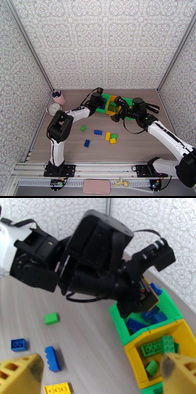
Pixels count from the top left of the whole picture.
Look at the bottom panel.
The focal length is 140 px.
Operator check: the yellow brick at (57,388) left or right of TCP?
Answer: left
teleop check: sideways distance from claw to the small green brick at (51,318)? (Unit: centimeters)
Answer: left by 15.6 cm
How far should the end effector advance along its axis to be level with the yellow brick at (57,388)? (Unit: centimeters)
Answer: ~6.3 cm
